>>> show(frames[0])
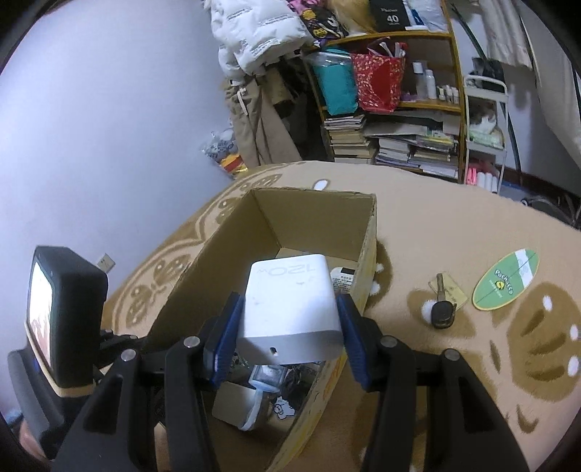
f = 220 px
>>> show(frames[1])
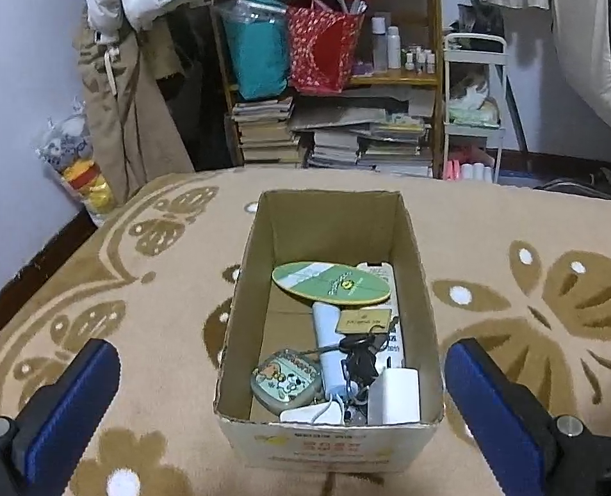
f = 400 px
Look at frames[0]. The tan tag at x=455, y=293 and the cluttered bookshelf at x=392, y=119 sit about 0.946 m from each other.
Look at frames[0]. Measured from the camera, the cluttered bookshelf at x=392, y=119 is 0.846 m away.
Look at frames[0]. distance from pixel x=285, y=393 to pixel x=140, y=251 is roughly 1.190 m
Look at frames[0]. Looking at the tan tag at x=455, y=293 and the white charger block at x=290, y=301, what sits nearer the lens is the white charger block.
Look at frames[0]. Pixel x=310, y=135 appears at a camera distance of 1.146 m.
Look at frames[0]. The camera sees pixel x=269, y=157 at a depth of 1.143 m.
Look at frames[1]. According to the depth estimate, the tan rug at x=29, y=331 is 0.414 m from the camera.
